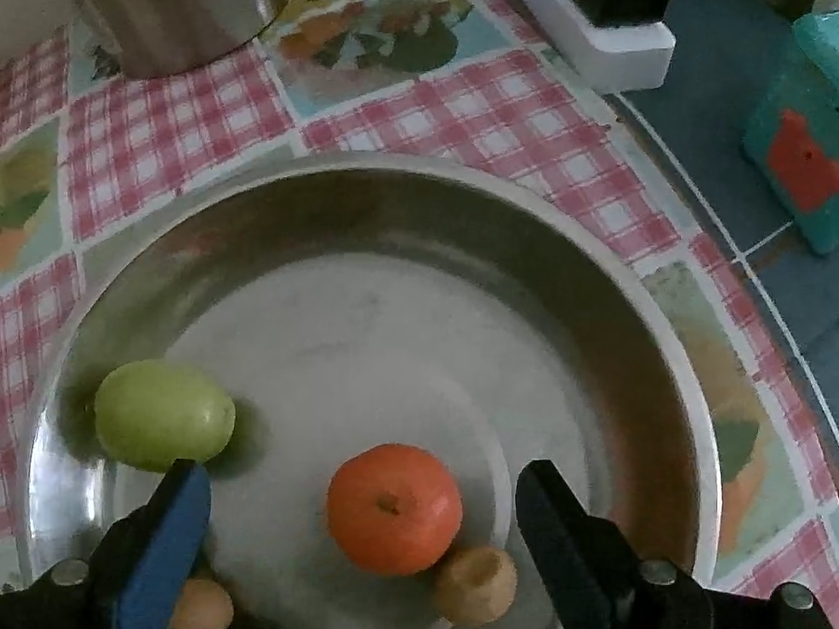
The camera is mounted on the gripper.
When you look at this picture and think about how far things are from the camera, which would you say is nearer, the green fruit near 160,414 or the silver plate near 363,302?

the green fruit

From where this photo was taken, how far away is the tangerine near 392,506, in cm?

13.5 cm

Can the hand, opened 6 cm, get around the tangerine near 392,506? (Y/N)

Y

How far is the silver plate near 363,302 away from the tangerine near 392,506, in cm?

8.0 cm

